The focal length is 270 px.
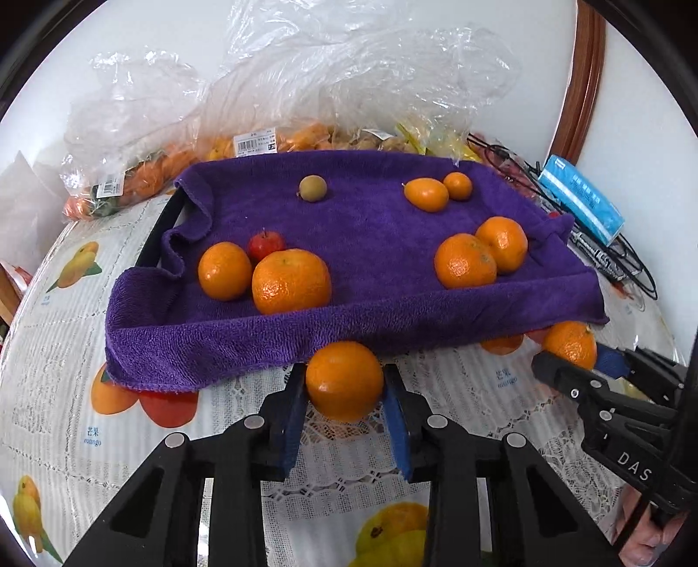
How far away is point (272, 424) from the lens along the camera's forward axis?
0.075 meters

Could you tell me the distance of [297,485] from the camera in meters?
0.094

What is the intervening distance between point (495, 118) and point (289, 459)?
609mm

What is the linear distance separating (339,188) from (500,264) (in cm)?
16.5

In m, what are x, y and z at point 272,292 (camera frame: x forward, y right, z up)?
(0.122, -0.034, 0.005)

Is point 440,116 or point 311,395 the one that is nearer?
point 311,395

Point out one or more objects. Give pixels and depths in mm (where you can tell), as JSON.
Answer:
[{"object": "purple towel", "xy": [371, 244], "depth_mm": 192}, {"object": "fruit-print tablecloth", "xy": [57, 331]}, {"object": "white wall", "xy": [183, 39]}]

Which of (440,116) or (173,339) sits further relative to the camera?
(440,116)

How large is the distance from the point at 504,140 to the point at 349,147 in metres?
0.392

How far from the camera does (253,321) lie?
0.104m

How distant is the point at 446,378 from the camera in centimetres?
13.3

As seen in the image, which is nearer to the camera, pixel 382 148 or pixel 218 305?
pixel 218 305

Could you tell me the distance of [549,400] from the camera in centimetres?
12.3

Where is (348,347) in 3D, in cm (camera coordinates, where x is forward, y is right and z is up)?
(10.2, 0.1, -1.8)

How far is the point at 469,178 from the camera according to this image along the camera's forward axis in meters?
0.270

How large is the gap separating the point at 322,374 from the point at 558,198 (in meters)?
0.433

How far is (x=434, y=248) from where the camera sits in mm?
196

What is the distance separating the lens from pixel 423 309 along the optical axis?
117 mm
